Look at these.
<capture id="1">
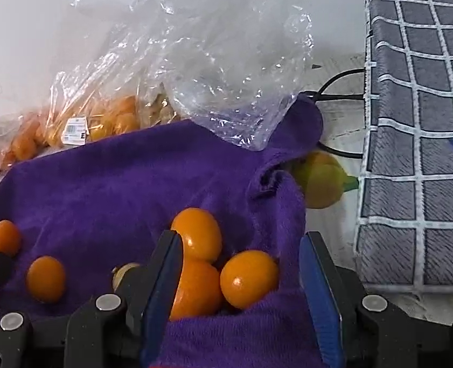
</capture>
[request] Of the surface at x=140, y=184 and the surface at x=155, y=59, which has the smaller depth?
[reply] surface at x=140, y=184
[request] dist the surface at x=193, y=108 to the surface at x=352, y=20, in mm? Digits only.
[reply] 272
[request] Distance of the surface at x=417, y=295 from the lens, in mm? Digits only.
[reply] 154
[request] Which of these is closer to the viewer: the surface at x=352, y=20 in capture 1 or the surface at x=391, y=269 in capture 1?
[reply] surface at x=391, y=269 in capture 1
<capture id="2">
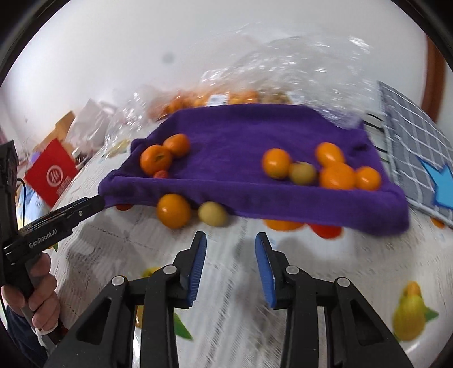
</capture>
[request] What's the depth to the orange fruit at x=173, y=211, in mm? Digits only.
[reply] 156
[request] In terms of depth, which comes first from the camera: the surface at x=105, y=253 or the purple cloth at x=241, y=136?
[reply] surface at x=105, y=253
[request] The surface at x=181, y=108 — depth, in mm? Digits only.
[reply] 410
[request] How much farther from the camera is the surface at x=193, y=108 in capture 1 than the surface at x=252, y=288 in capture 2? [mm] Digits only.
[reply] 181
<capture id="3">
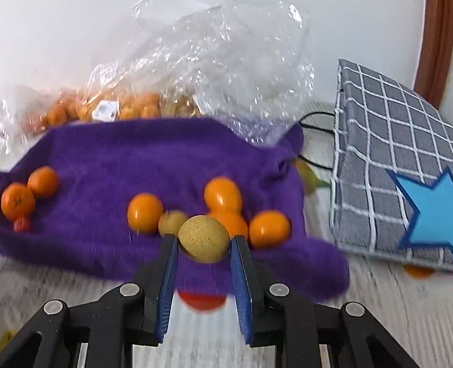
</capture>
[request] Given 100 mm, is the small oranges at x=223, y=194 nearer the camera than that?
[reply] Nope
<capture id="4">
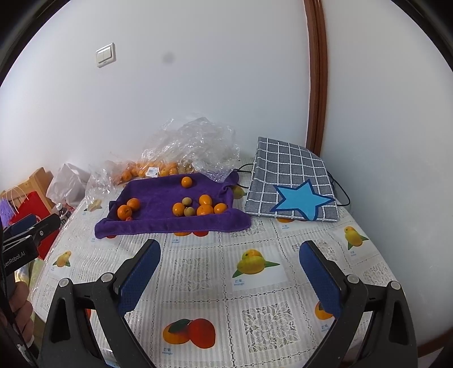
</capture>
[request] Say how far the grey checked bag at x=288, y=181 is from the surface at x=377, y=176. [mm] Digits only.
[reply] 274
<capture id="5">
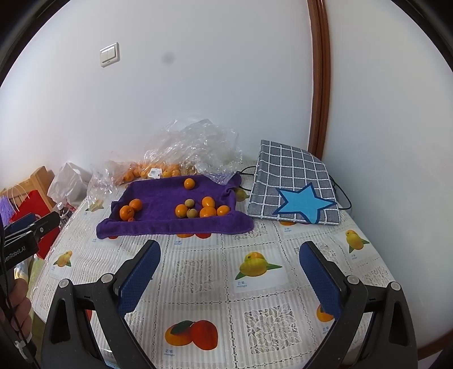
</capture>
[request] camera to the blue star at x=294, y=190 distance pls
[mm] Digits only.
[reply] 468
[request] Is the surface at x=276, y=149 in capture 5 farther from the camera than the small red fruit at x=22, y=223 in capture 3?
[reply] Yep
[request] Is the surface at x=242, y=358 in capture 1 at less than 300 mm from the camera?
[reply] Yep
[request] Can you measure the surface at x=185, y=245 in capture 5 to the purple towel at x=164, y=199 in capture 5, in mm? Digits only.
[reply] 193
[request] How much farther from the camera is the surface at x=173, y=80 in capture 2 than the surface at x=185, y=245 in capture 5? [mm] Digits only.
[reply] 75
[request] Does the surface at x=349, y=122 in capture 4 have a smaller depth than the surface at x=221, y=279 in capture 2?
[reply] Nope
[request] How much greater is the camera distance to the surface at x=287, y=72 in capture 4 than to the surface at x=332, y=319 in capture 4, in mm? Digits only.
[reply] 332
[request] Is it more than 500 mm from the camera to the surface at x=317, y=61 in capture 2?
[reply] Nope
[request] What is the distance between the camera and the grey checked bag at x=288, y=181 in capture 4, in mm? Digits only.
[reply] 485
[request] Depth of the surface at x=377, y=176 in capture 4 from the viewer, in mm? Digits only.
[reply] 357
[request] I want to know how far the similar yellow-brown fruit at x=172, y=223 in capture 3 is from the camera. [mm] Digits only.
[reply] 195
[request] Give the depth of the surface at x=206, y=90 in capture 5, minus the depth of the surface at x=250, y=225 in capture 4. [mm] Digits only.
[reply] 164
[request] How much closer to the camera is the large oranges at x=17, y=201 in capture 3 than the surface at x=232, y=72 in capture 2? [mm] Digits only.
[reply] 161
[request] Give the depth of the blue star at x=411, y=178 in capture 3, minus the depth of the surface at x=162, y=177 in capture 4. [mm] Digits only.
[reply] -295
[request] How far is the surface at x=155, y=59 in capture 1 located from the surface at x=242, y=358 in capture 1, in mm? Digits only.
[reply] 347
